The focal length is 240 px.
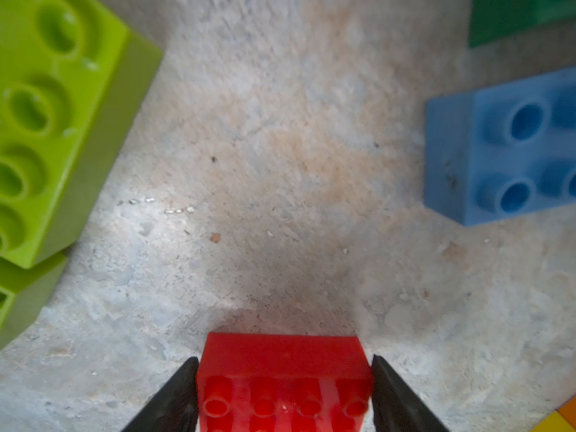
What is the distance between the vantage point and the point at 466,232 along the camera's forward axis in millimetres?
92

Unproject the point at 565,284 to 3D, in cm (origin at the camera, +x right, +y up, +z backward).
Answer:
(11.6, -2.7, -10.3)

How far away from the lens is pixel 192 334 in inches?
3.86

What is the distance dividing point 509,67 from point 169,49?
0.100 metres

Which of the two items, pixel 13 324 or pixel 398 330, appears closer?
pixel 13 324

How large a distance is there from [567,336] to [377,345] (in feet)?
0.291

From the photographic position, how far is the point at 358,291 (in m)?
0.097

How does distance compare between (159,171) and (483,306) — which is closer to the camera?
(159,171)

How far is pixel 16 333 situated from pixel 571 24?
0.191 metres

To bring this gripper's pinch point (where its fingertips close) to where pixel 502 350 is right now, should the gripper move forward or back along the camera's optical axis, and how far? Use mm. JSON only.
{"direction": "forward", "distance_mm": 20}

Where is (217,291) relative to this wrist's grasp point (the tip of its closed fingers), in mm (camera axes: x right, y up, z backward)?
(-26, 27, 0)

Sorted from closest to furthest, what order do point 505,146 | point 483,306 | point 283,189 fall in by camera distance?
point 505,146, point 283,189, point 483,306

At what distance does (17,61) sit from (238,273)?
0.075m

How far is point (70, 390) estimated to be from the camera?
0.338 ft

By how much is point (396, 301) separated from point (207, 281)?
77 mm

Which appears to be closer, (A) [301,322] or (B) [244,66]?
(B) [244,66]

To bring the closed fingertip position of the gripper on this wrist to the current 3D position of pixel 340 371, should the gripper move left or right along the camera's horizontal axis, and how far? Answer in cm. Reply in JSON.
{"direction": "right", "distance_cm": 2.0}

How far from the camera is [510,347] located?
11.2 cm

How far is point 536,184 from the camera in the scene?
0.216ft

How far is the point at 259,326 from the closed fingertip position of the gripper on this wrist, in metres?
0.017

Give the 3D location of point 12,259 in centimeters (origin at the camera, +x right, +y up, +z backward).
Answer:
(-7.5, -1.1, -6.3)

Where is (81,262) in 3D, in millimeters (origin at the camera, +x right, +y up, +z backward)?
(-75, -16, -86)

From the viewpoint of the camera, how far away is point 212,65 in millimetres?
71

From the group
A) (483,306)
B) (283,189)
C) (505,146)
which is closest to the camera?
(505,146)

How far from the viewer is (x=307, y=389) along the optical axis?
7.8 centimetres

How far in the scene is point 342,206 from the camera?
0.086 metres

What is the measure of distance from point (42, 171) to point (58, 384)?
10.1 centimetres
